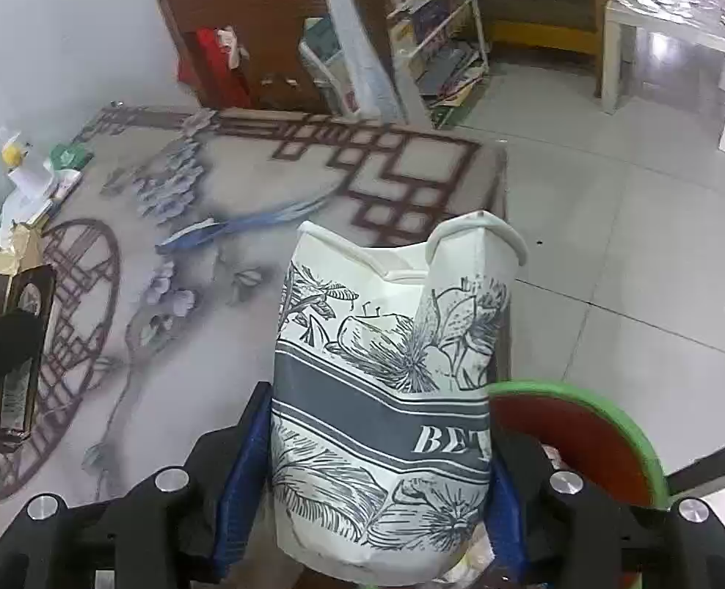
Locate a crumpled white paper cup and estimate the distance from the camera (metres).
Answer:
[387,399], 0.099 metres

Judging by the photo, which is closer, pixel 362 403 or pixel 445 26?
pixel 362 403

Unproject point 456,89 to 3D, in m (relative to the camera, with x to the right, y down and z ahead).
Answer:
(0.357, -0.777, 1.561)

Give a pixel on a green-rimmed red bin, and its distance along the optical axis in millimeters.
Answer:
[608, 442], 324 millimeters

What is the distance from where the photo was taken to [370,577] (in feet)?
0.290

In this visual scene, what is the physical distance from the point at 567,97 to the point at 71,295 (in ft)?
5.802

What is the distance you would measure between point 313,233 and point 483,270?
58 millimetres

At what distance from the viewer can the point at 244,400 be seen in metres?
0.329

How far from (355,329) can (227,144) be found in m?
0.516

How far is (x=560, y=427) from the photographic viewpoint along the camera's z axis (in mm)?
366

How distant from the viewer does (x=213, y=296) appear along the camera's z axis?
40.0 centimetres

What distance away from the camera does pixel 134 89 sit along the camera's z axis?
91.8cm

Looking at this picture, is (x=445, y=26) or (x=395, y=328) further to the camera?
(x=445, y=26)

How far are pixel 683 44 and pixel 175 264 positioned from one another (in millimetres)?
2496

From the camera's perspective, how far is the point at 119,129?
0.727 metres

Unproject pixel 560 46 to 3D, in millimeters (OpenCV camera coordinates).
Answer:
(791, -989, 1484)

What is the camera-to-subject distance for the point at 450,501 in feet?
0.293

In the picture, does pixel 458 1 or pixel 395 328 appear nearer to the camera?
pixel 395 328

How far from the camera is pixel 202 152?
0.557 metres
